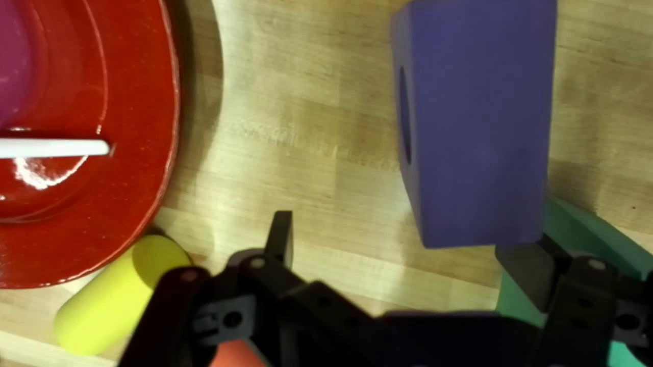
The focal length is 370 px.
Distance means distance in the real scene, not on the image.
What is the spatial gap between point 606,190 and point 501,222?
0.11m

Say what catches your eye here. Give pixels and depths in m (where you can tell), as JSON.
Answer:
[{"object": "bench", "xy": [286, 132], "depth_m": 0.192}, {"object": "plate", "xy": [141, 101], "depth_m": 0.178}, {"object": "bowl", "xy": [13, 61]}, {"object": "cylinder", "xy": [94, 318], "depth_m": 0.201}]

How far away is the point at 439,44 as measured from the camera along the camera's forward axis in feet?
0.33

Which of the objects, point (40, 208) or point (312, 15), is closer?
point (312, 15)

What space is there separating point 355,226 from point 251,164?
2.59 inches

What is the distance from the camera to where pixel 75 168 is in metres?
0.21

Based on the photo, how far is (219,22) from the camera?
0.581ft

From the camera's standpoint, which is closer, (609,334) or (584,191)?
(609,334)

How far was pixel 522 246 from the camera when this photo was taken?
0.14 meters

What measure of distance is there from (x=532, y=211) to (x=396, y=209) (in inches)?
3.56

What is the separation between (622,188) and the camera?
183mm

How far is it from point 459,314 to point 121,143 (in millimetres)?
177

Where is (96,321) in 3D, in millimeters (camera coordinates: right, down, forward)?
(-124, 74, 201)

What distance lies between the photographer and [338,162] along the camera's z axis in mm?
195

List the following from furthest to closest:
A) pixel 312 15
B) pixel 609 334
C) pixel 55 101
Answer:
pixel 55 101, pixel 312 15, pixel 609 334

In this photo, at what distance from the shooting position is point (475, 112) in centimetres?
10.6

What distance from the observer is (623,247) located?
0.436ft

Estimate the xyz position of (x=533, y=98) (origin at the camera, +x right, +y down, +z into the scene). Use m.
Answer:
(0.057, -0.023, 0.103)
